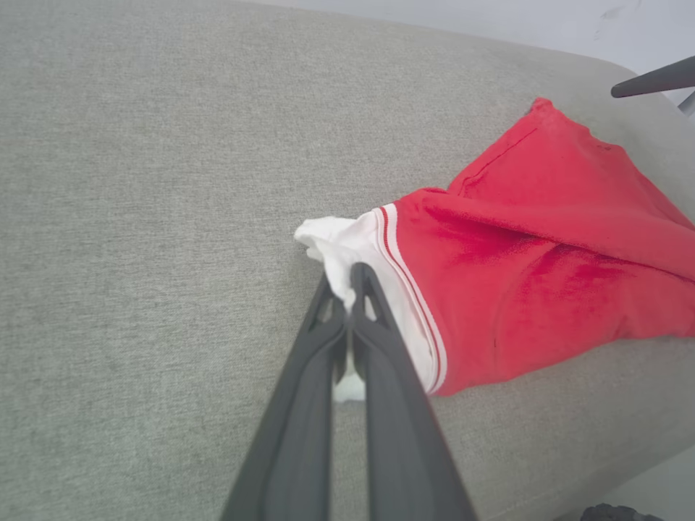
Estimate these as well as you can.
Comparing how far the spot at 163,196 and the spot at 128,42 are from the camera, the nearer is the spot at 163,196.
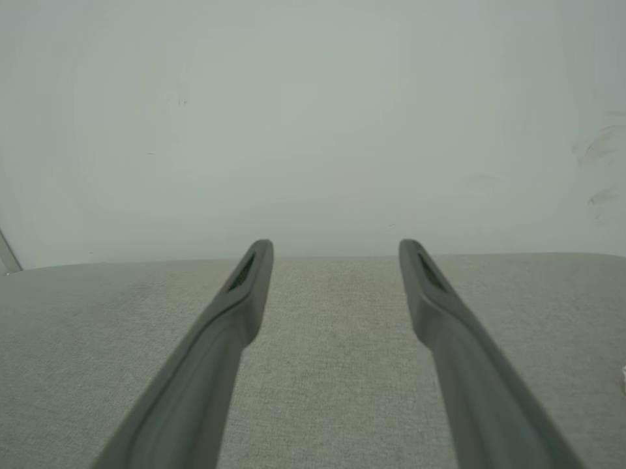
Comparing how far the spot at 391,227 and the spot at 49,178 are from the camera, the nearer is the spot at 391,227.
